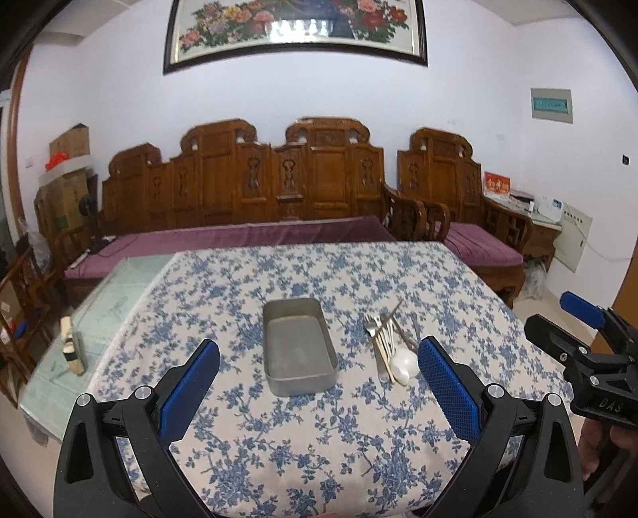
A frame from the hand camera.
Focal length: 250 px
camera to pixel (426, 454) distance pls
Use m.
Approximately 0.266 metres

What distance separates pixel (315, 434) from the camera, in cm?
Approximately 31.4 centimetres

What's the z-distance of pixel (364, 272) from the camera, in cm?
Approximately 72.8 centimetres

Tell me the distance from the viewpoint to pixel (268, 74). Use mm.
Approximately 1145 millimetres

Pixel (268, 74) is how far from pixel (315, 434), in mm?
Approximately 1725 millimetres

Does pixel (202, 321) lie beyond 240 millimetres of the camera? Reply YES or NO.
YES

